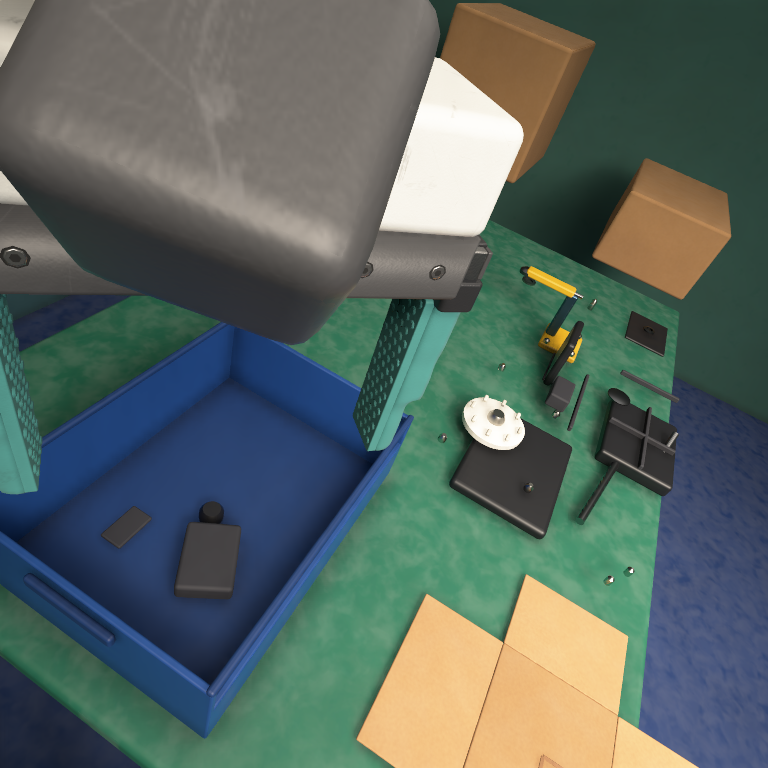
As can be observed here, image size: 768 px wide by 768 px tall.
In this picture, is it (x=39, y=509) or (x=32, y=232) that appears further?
(x=39, y=509)

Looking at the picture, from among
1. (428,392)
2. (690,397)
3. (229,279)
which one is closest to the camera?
(229,279)

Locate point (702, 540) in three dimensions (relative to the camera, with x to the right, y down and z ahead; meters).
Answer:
(1.249, 0.614, 2.104)

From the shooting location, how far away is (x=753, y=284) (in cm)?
254.6

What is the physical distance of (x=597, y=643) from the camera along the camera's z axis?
32.45 inches

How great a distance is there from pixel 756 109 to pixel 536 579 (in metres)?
2.350

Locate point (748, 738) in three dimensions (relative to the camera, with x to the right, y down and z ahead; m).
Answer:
(1.070, 1.041, 1.575)

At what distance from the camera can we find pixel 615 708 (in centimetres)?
75.9

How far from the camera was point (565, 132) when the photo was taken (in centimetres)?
256.8

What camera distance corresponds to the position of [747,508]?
7.595 ft

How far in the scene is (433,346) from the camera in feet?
0.590

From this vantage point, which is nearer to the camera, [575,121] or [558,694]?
[558,694]

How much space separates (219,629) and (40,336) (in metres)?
1.689

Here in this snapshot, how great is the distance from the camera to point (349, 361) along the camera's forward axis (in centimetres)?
115.5

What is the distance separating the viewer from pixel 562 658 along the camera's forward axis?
2.596 ft

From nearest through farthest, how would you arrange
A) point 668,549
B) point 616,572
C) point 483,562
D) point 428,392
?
1. point 483,562
2. point 616,572
3. point 428,392
4. point 668,549

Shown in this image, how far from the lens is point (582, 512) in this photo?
990mm

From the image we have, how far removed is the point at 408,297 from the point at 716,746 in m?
1.985

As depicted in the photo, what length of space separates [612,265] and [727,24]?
1111 millimetres

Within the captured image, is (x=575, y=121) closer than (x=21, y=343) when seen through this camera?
No

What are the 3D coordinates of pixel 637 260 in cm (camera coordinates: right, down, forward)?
(91.9, -44.8, 194.4)

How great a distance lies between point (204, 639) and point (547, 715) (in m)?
0.468

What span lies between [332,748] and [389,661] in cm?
12.7
